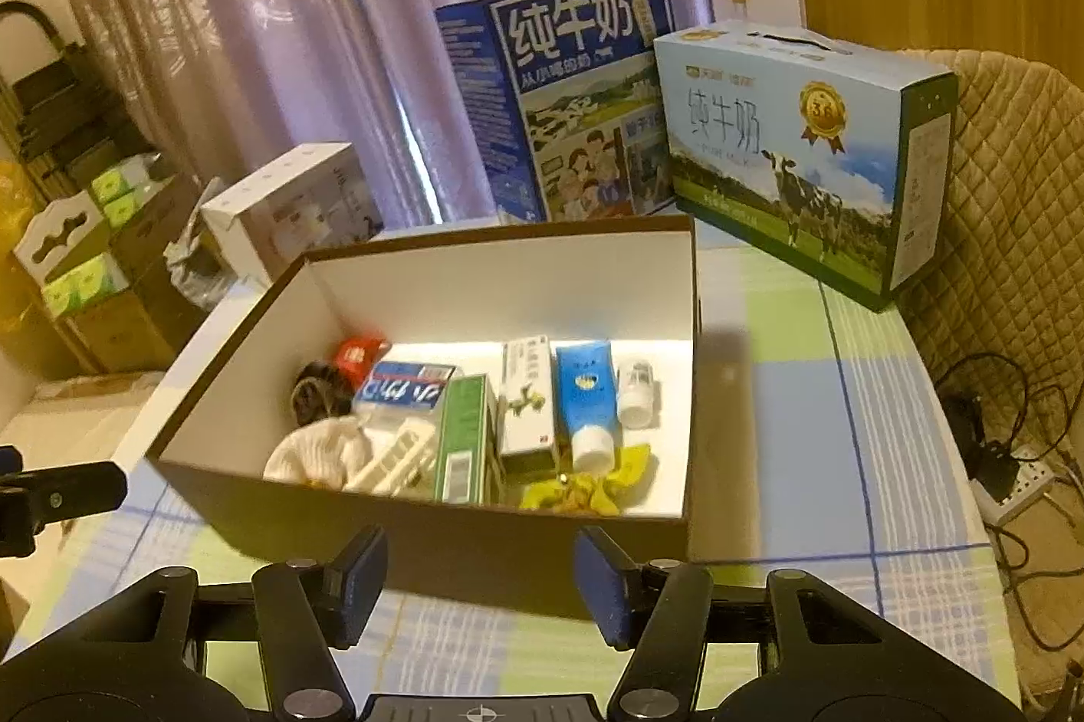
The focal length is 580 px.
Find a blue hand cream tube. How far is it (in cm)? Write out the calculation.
Position in the image: (586, 366)
Opposite edges: (563, 413), (616, 407)
Apparent size = sqrt((616 - 563)^2 + (413 - 407)^2) = 53 px
Actual size ≈ 3.9 cm
Depth = focal length * actual size / apparent size = 580 * 3.9 / 53 = 42.7 cm
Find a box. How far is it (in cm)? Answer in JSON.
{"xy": [551, 62], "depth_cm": 44.5}
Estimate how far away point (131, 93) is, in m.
1.49
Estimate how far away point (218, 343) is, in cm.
65.9
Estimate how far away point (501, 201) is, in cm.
58.2
